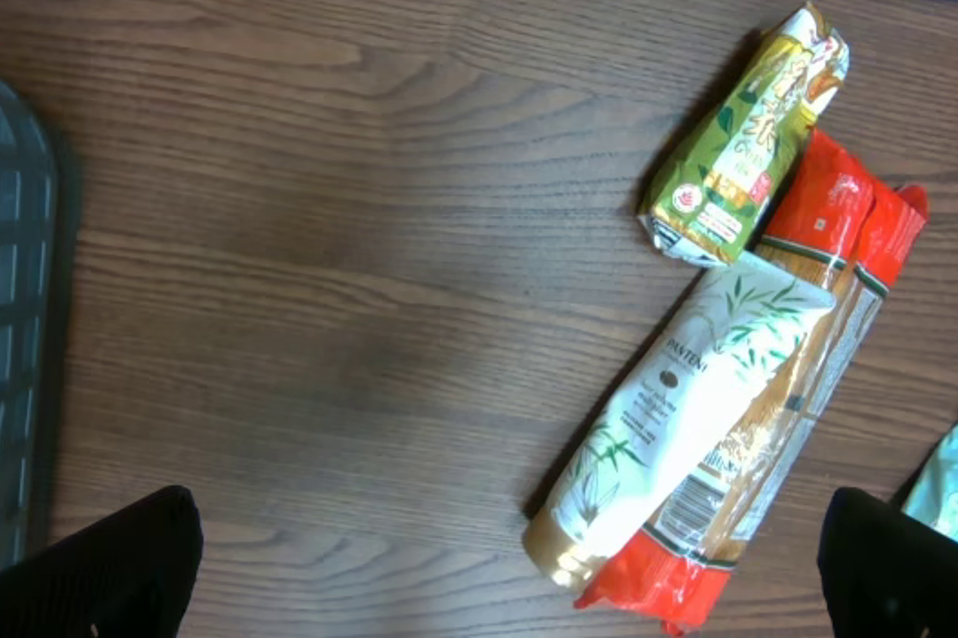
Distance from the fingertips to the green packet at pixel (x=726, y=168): 10.2 inches.
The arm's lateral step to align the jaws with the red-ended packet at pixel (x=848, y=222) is 7.2 inches to the right.
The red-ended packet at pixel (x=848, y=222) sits 12.1 inches from the camera.
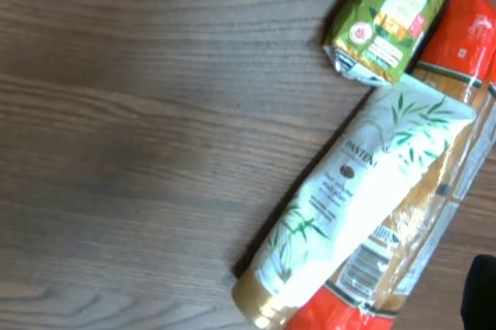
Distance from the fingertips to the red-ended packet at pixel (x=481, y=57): 11.4 inches.
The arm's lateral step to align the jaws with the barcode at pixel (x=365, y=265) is 4.2 inches to the right.
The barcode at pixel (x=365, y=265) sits 12.9 inches from the camera.
